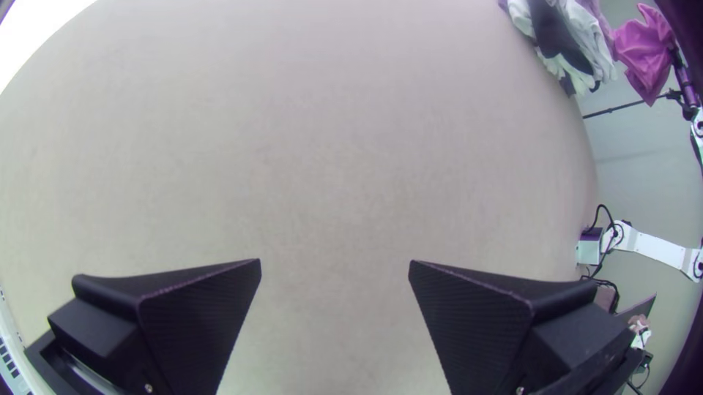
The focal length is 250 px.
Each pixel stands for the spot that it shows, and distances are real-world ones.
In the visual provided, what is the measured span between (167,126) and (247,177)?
8.1 cm

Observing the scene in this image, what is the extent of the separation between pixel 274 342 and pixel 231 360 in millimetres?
42

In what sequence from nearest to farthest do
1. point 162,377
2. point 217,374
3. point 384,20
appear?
point 162,377 → point 217,374 → point 384,20

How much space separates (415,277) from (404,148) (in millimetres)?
143

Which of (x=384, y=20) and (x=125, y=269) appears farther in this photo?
(x=384, y=20)

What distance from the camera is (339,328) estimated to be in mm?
192

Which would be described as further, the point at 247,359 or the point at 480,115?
the point at 480,115

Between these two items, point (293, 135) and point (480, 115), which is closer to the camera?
point (293, 135)

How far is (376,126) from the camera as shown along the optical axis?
20.9cm

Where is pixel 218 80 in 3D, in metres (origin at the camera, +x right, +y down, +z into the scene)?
(-0.094, -0.099, 0.174)

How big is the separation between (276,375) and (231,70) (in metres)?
0.260

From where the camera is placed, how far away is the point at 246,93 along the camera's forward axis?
0.180 m

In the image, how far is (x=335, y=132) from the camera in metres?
0.199

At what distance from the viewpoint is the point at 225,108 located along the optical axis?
17.5 cm

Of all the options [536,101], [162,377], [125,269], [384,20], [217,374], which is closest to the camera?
[162,377]

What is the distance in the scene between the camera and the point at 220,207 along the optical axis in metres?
0.172

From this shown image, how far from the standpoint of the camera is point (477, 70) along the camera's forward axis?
0.846 ft

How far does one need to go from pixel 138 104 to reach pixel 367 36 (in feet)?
0.734

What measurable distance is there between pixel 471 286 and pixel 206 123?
0.639 feet

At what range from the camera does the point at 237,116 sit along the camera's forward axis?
0.178 metres

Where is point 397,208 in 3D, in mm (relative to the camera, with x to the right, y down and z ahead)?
(54, 5, 211)

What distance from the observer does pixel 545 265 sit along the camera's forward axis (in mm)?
285

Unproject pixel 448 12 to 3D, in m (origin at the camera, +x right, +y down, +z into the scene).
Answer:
(0.164, -0.273, 0.257)
